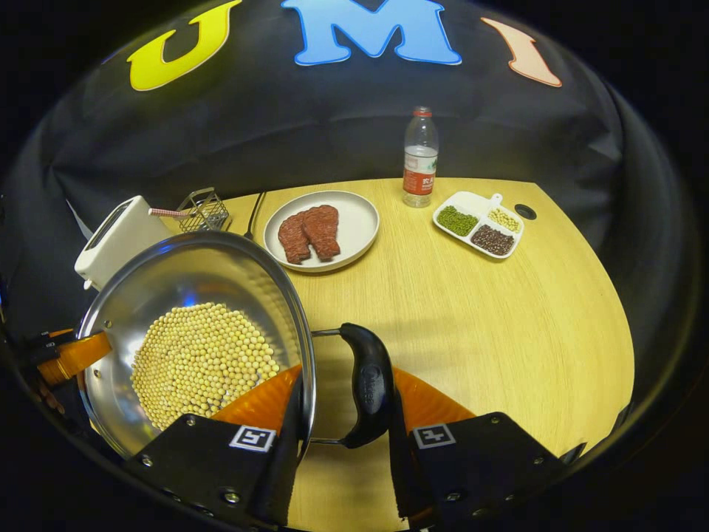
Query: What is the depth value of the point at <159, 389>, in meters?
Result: It's 0.141 m away.
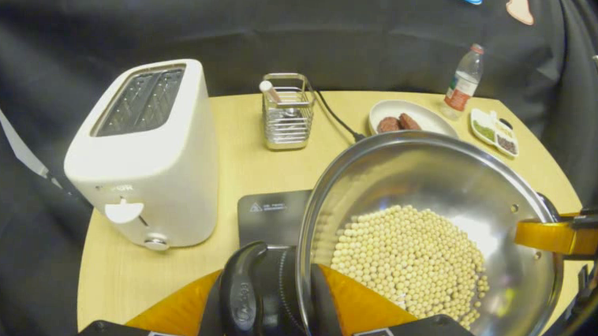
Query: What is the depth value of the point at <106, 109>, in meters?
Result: It's 0.216 m away.
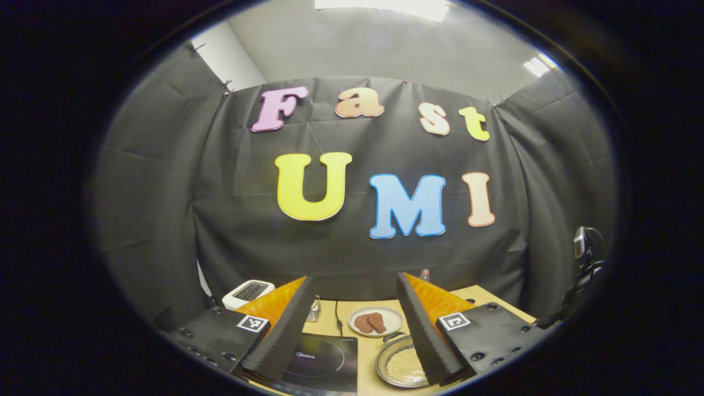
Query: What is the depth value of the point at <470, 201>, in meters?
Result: It's 0.777 m away.
